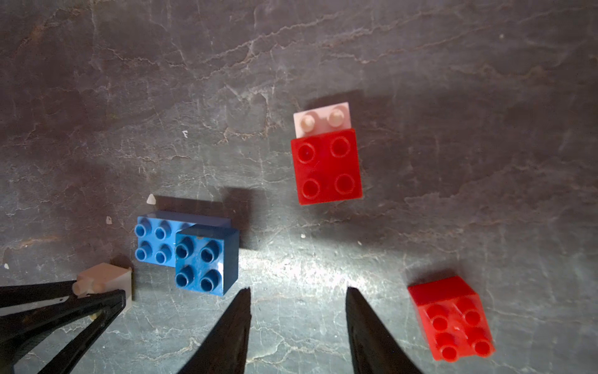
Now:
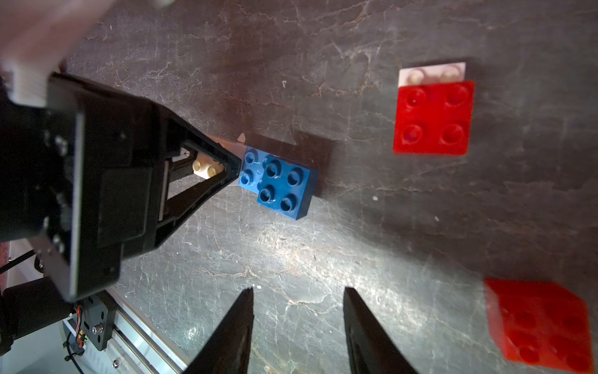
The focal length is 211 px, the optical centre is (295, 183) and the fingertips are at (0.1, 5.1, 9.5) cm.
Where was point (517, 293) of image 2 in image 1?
[431, 294]
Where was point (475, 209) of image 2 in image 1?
[387, 227]
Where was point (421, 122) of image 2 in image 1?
[315, 175]
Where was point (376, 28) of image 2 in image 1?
[266, 67]
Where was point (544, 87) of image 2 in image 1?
[415, 111]
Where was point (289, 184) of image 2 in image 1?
[205, 261]
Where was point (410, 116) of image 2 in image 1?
[305, 171]
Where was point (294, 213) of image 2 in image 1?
[219, 289]
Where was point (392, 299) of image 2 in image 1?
[339, 329]
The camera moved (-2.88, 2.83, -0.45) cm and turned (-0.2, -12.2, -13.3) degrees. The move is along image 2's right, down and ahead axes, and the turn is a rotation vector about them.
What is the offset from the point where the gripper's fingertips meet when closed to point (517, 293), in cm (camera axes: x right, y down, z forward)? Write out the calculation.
Match in image 1: (431, 294)
Lens distortion: small
Corrected for the turn = (431, 294) rotated by (0.2, 12.2, 13.3) degrees = (468, 350)
Shift in y = 350 - 293 = 57 px
Pixels from centre = 350 - 183 = 167 px
Depth = (focal length * move down - pixels from centre * move ahead) / shift = (211 * 2.83 - 167 * (-0.45)) / 57 = (597.13 - (-75.15)) / 57 = 672.28 / 57 = 11.8 cm
Right of the camera ≈ 12.5 cm
Down from the camera ≈ 5.8 cm
From the fingertips = (right, down, depth) - fingertips = (12.5, 5.8, 11.8) - (0.1, 5.1, 9.5) = (12.4, 0.7, 2.3) cm
Would the fingertips close on that exact spot? no
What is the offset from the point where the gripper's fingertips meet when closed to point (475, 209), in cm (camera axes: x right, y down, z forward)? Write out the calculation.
Match in image 1: (387, 227)
Lens distortion: small
Corrected for the turn = (387, 227) rotated by (0.2, 12.2, 13.3) degrees = (431, 260)
Shift in y = 260 - 209 = 51 px
Pixels from centre = 260 - 183 = 77 px
Depth = (focal length * move down - pixels from centre * move ahead) / shift = (211 * 2.83 - 77 * (-0.45)) / 51 = (597.13 - (-34.65)) / 51 = 631.78 / 51 = 12.4 cm
Right of the camera = (x - centre x) * depth / focal length = (475 - 295) * 12.4 / 211 = 10.6 cm
Down from the camera = (y - centre y) * depth / focal length = (209 - 183) * 12.4 / 211 = 1.5 cm
From the fingertips = (right, down, depth) - fingertips = (10.6, 1.5, 12.4) - (0.1, 5.1, 9.5) = (10.5, -3.6, 2.9) cm
Would the fingertips close on that exact spot? no
